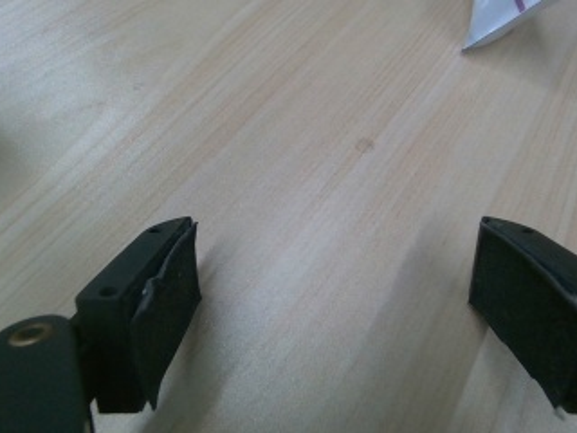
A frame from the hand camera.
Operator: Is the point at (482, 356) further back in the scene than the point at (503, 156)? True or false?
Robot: false
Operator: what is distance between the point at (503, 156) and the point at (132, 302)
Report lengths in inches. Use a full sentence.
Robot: Taking depth into account, the point at (503, 156) and the point at (132, 302) are 4.8 inches apart.
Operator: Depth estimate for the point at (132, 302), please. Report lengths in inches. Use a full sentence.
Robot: The camera is separated from the point at (132, 302) by 2.5 inches.
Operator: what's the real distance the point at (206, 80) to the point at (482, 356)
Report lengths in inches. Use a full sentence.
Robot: In the real scene, the point at (206, 80) and the point at (482, 356) are separated by 5.0 inches, point to point.
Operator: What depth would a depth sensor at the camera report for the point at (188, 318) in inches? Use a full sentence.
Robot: Looking through the camera, the point at (188, 318) is about 3.8 inches away.
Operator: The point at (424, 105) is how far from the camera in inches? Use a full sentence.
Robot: From where the picture was taken, the point at (424, 105) is about 5.5 inches away.
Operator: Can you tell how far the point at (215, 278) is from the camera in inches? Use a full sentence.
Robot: Relative to the camera, the point at (215, 278) sits at a depth of 4.3 inches.
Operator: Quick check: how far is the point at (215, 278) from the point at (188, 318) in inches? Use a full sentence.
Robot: The actual distance between the point at (215, 278) and the point at (188, 318) is close to 0.6 inches.
